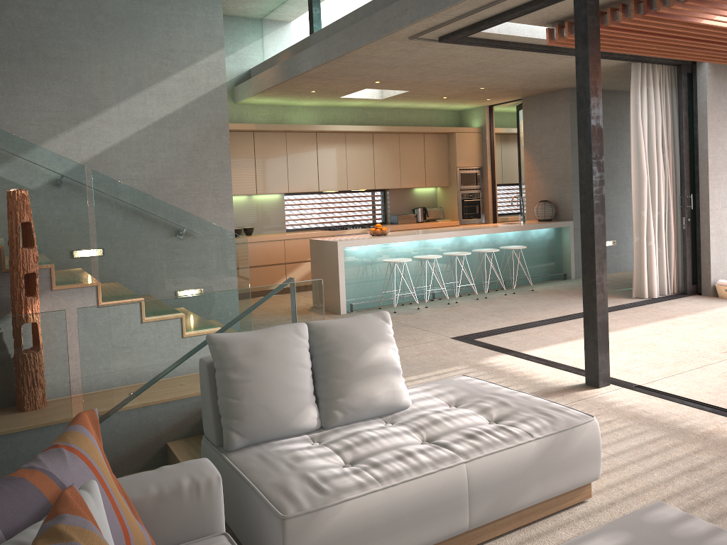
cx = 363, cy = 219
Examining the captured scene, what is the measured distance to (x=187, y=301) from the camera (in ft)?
10.9

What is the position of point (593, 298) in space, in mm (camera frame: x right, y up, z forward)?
(1644, -562, 4492)

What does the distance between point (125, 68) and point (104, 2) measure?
2.19 feet

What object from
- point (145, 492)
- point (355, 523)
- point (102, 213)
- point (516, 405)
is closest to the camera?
point (145, 492)

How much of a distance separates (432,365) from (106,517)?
3840 mm

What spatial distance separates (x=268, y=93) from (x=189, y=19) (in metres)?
2.26

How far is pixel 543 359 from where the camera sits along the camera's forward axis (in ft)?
17.4

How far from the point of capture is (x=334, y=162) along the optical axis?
1016 centimetres

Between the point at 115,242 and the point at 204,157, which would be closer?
the point at 115,242

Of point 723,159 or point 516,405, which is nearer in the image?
point 516,405

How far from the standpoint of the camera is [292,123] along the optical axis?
10207 mm

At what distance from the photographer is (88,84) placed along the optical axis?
6223 millimetres

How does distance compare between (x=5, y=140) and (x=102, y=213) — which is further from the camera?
(x=102, y=213)

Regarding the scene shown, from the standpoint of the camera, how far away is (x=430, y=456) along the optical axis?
252 cm

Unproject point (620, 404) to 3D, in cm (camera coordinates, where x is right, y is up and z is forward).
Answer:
(170, -122, 415)

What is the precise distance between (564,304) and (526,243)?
189 cm

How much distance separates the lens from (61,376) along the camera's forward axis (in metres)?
3.01

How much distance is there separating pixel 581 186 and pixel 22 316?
3607mm

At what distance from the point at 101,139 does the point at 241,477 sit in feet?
15.6

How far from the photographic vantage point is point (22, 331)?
293cm

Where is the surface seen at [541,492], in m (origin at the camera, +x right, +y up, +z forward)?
(0.76, -1.17, 2.69)

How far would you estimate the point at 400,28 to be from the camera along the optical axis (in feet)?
18.7

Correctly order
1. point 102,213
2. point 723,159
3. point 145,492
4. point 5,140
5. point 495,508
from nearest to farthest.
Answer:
point 145,492 → point 495,508 → point 5,140 → point 102,213 → point 723,159
